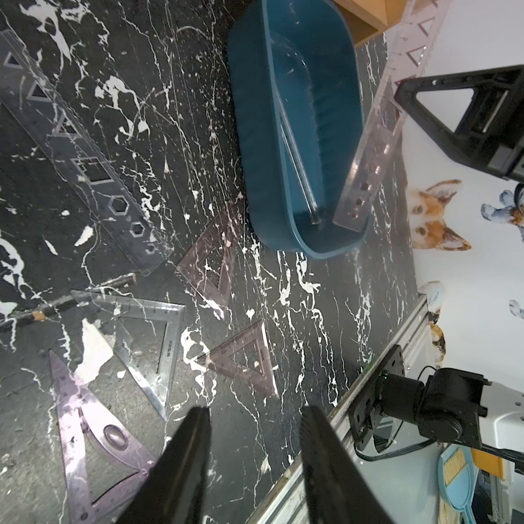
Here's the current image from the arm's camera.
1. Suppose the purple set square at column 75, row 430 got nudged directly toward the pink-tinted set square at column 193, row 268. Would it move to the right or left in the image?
right
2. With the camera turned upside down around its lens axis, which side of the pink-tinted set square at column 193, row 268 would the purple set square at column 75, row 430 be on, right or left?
right
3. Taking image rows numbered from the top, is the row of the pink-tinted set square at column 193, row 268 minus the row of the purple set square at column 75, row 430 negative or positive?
negative
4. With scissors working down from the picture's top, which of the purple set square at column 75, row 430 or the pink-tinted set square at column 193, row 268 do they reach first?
the pink-tinted set square
